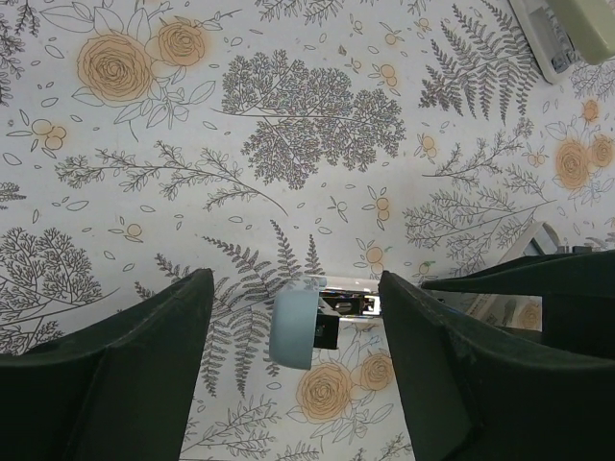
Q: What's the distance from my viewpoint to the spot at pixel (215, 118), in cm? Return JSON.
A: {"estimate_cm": 23.0}
